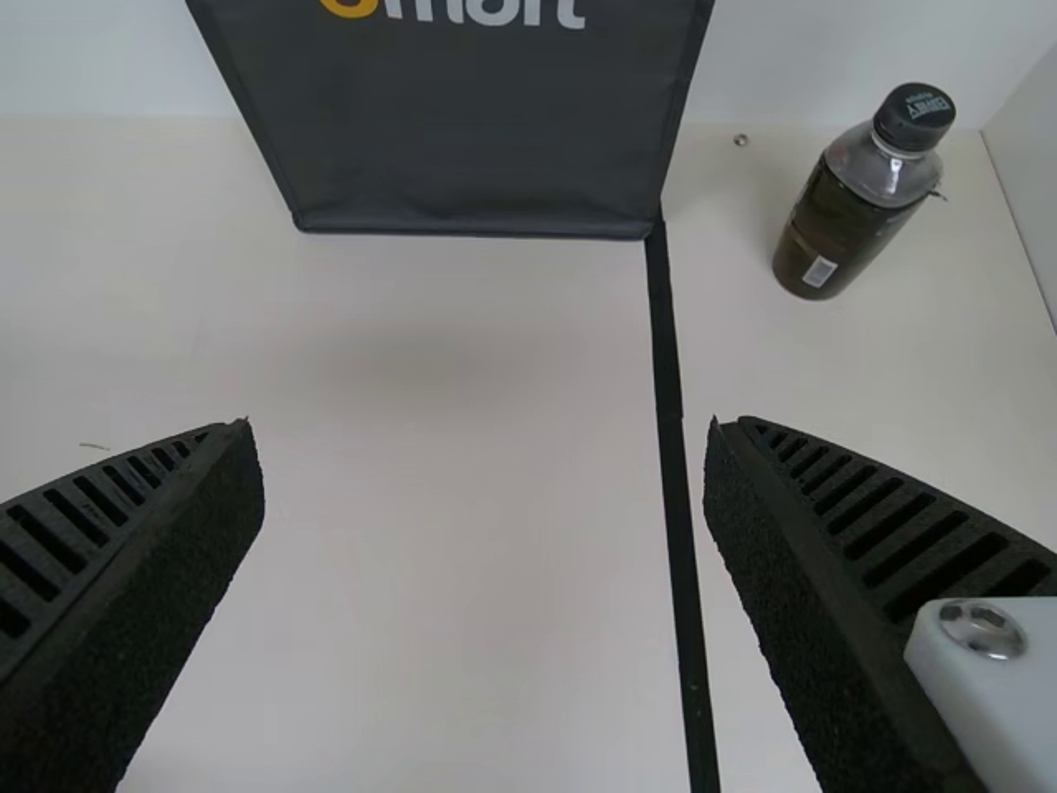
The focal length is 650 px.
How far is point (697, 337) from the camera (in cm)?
49.9
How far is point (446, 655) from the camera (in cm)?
40.0
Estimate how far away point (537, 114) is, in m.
0.430
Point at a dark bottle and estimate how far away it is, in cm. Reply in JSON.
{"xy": [859, 195], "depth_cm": 40.8}
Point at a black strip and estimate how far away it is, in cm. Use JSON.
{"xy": [669, 413], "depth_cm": 47.1}
